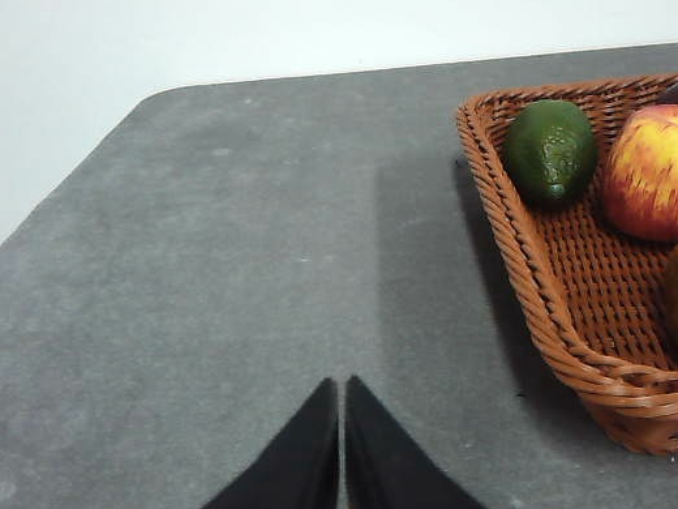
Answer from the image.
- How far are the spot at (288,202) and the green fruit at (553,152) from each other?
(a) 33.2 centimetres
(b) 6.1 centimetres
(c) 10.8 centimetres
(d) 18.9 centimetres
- d
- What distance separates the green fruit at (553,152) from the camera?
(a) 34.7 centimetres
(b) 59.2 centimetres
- a
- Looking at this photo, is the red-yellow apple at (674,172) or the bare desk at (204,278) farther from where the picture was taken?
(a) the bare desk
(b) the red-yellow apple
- a
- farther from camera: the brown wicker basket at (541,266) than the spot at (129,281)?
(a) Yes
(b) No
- b
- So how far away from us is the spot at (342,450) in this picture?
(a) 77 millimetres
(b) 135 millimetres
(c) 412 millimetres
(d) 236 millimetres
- d
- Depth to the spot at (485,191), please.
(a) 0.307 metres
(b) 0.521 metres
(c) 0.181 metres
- a
